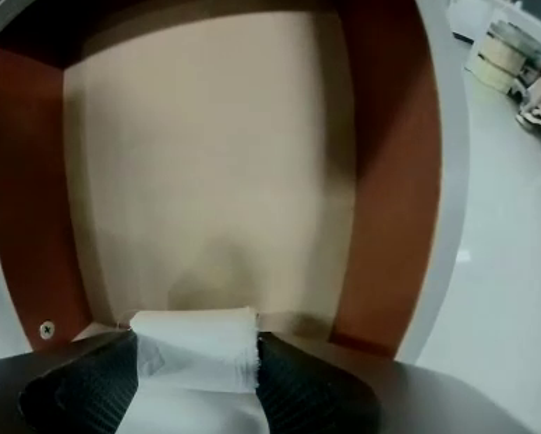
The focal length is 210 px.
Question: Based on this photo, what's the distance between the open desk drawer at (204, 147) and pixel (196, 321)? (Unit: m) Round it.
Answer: 0.08m

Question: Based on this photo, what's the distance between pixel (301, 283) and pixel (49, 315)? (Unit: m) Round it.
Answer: 0.14m

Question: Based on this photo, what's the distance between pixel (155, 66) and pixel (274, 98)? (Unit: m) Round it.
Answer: 0.06m

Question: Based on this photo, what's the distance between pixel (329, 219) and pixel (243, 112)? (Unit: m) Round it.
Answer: 0.06m

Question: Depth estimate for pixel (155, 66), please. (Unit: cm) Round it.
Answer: 8cm

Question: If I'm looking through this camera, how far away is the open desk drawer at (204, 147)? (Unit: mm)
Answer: 93mm

